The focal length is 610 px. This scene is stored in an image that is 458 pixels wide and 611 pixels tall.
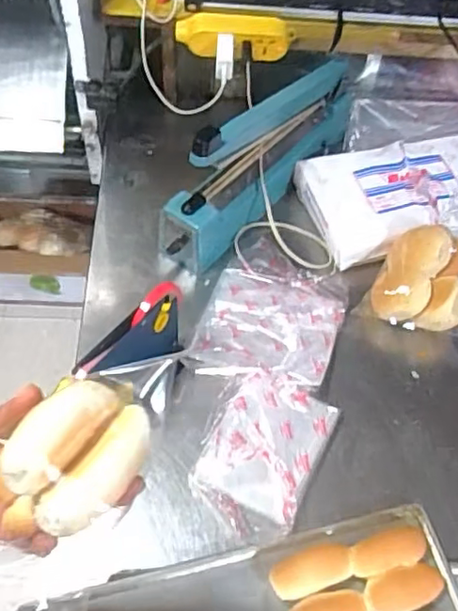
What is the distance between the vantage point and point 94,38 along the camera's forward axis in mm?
1017

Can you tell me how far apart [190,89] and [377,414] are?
0.668 m

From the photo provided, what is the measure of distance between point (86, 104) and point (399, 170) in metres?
0.501

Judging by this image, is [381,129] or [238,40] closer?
[238,40]

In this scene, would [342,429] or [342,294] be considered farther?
[342,294]

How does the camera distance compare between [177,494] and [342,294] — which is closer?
[177,494]

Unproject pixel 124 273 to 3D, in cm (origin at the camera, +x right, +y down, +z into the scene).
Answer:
(-15.1, -4.7, 88.4)

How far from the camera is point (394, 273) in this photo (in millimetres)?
815

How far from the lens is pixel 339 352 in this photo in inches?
32.64

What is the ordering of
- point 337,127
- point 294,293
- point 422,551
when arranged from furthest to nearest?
1. point 337,127
2. point 294,293
3. point 422,551

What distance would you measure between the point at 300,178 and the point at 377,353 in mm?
304

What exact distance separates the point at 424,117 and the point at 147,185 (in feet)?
1.587

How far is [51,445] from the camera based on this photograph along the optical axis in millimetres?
347

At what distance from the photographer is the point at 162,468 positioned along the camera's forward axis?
709 mm

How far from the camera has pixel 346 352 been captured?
0.828m

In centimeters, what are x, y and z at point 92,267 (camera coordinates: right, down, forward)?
(-19.8, -5.5, 89.0)

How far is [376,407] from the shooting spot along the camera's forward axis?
775 mm

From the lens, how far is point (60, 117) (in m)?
1.010

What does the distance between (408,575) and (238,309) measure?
38.3 cm

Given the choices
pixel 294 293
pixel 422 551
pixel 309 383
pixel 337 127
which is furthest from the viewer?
pixel 337 127

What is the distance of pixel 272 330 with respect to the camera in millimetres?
805

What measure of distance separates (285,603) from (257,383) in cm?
25.0

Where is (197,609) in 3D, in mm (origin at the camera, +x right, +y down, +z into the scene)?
(-31, 307, 609)
